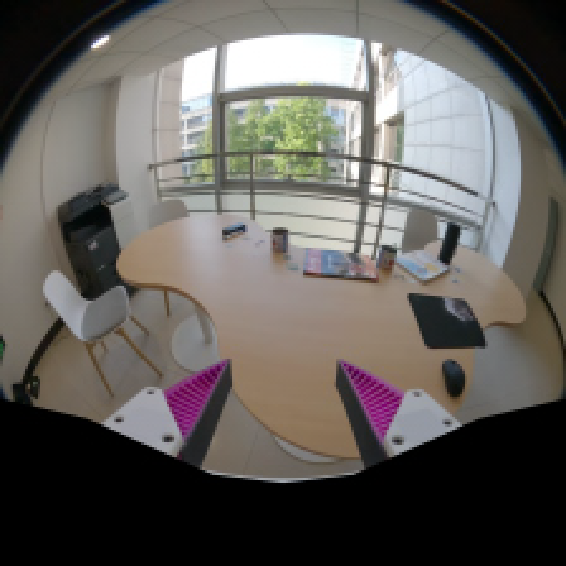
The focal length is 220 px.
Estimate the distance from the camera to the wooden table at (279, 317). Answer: Approx. 60.2 centimetres
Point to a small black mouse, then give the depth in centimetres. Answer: (453, 375), 36.9 centimetres
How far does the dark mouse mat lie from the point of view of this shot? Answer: Approx. 56.9 centimetres
